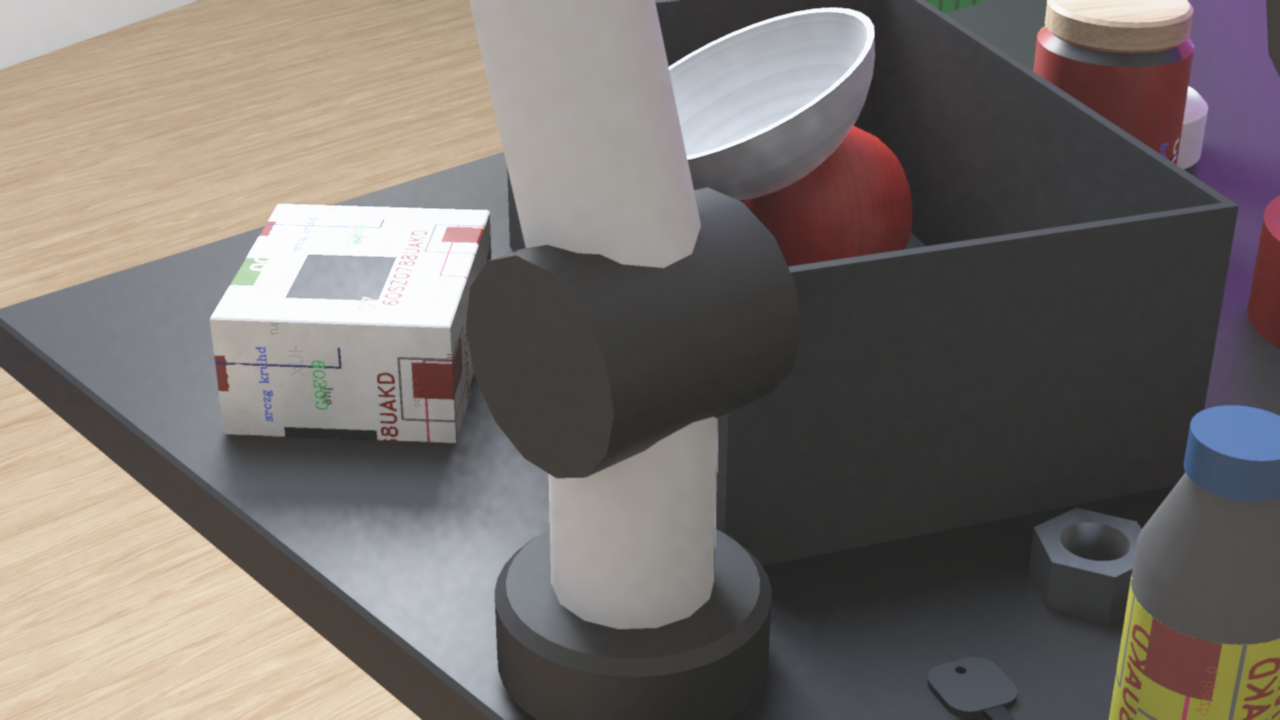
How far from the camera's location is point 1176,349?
0.710 metres

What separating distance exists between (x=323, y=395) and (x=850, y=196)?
249 mm

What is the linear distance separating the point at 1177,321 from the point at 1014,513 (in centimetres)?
9.5

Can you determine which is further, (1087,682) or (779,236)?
(779,236)

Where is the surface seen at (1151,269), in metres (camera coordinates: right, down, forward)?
(0.189, -0.033, 0.688)

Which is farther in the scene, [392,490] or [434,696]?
[392,490]

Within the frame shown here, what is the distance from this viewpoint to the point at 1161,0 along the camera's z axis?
2.931ft

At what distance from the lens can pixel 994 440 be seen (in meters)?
0.701

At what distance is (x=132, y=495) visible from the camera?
2.299m

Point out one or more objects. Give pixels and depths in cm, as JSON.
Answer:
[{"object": "key", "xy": [973, 689], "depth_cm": 62.4}, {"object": "box", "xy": [351, 324], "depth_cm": 74.5}]

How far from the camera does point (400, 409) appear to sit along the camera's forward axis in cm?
76.3

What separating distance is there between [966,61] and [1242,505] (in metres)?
0.394

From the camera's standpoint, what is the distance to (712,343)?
55.4 centimetres

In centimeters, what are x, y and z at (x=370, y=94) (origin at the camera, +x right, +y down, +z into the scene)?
(-51.0, -50.2, 353.2)

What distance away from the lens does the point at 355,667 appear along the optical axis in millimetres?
2001

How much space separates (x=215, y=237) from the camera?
2964 mm

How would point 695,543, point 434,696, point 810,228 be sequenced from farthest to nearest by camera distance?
point 810,228, point 434,696, point 695,543

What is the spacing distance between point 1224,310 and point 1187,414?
0.168 meters
